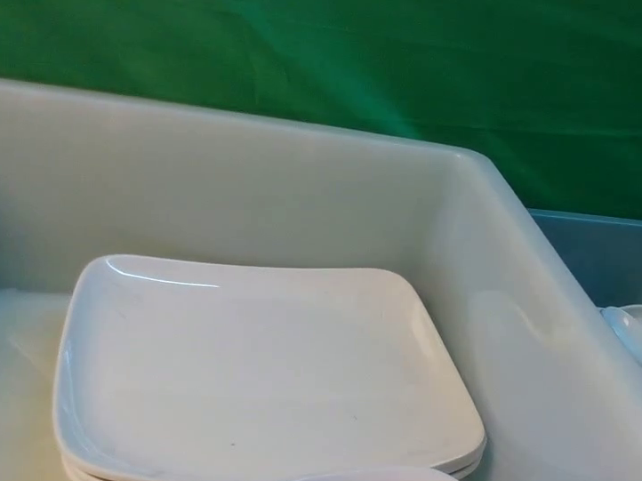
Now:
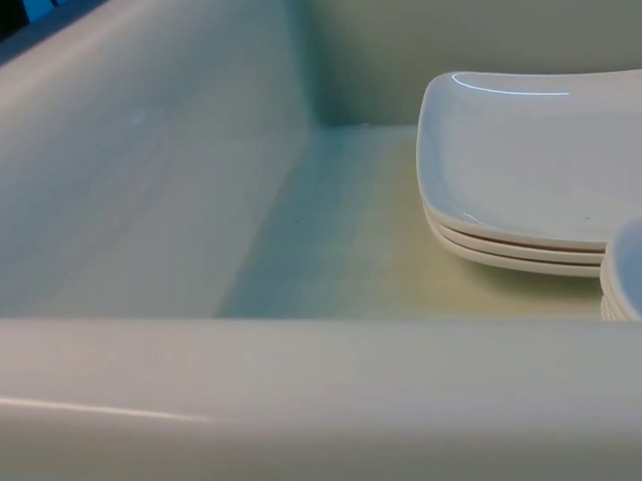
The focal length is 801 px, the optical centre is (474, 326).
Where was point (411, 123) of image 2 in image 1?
[65, 292]
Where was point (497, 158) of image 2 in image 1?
[149, 364]
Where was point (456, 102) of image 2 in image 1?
[115, 287]
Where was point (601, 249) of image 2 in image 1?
out of view
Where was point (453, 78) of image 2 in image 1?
[112, 265]
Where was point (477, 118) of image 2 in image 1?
[136, 310]
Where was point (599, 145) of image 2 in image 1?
[258, 352]
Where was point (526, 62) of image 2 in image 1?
[196, 249]
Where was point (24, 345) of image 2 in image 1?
out of view
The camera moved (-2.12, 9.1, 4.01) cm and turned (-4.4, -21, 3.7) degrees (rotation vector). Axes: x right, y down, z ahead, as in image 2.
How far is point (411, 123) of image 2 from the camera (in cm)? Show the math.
In image 1: (65, 292)
Lens distortion: small
Without the rotation = (65, 292) rotated by (4.4, 21, -3.7) degrees = (385, 251)
Disparity in y = 251 − 123 = 128 px
Pixels from centre = 251 − 326 = -75 px
Depth = (focal length × move down − pixels from centre × move ahead) ÷ disparity = (801 × 9.1 − (-75) × 4.01) ÷ 128 = (7289.1 − (-300.75)) ÷ 128 = 7589.85 ÷ 128 = 59.3 cm
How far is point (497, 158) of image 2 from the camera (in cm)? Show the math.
In image 1: (149, 364)
Lens distortion: small
Without the rotation = (149, 364) rotated by (4.4, 21, -3.7) degrees = (460, 312)
Disparity in y = 312 − 158 = 154 px
Pixels from centre = 312 − 326 = -14 px
Depth = (focal length × move down − pixels from centre × move ahead) ÷ disparity = (801 × 9.1 − (-14) × 4.01) ÷ 154 = (7289.1 − (-56.14)) ÷ 154 = 7345.24 ÷ 154 = 47.7 cm
